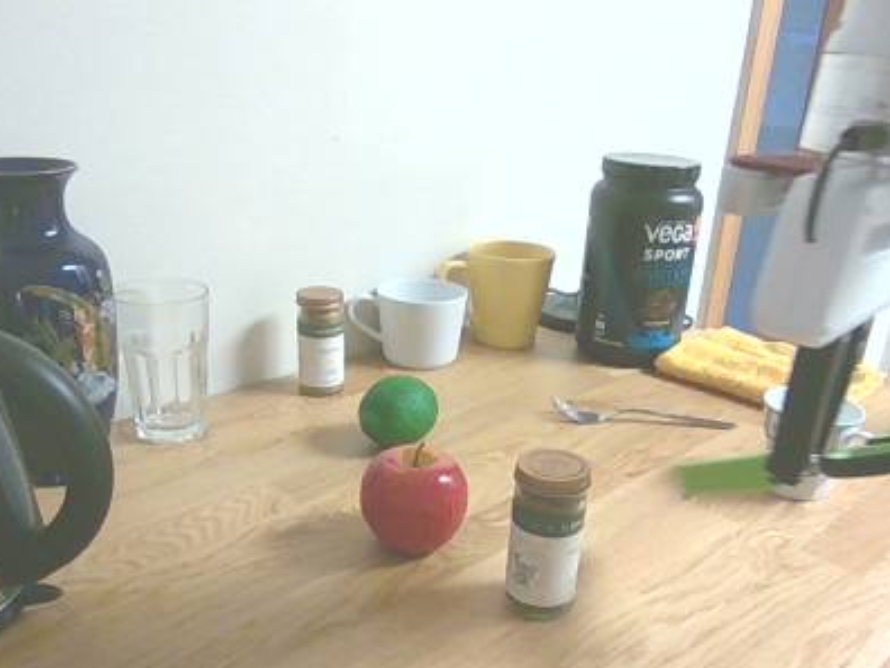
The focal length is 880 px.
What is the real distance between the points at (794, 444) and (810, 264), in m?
0.145
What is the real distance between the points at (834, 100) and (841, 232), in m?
0.083
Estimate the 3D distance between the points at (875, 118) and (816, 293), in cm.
9.3
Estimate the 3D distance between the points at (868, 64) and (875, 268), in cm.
9.9
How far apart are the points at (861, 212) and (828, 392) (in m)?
0.121
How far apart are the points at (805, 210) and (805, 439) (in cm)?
16.1
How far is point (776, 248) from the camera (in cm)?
40.5
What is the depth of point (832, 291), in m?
0.407
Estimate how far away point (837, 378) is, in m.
0.506
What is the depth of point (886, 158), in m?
0.416
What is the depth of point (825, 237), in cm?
39.1
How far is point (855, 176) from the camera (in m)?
0.390
